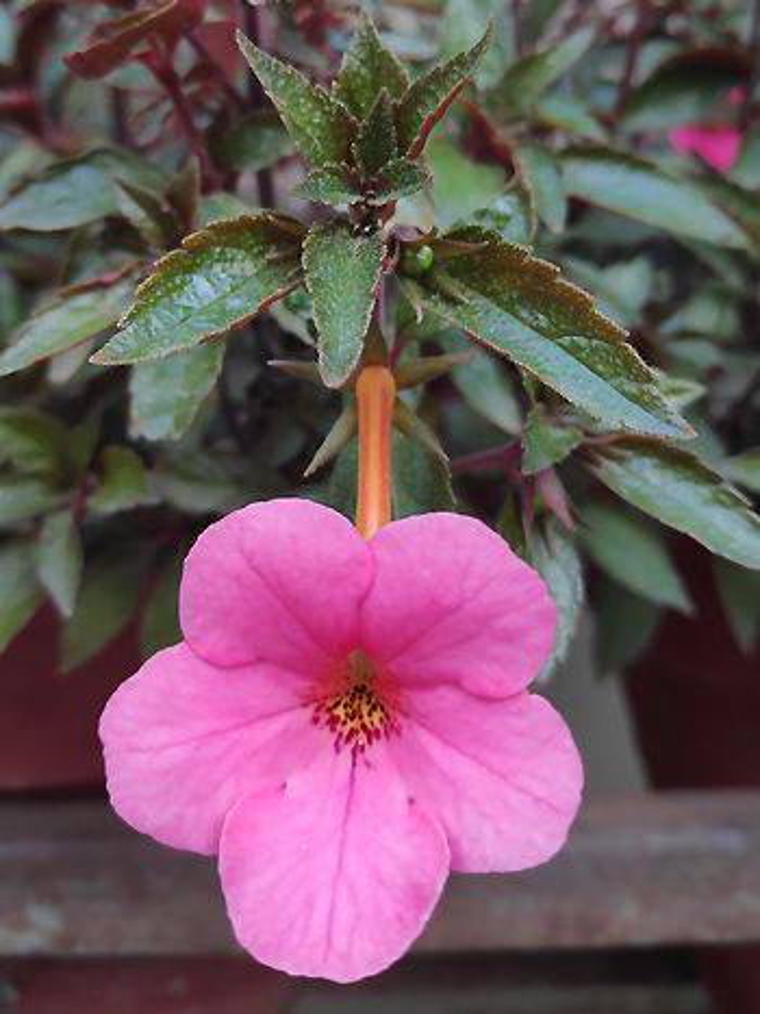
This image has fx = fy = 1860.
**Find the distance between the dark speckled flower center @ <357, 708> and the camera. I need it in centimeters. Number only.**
16.1

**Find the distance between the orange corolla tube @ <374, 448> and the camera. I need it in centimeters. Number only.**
16.3

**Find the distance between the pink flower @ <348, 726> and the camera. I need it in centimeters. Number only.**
16.0

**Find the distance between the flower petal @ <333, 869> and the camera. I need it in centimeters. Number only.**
15.3

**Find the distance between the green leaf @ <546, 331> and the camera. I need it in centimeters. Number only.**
15.7

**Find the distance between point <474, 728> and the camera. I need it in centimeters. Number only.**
15.4

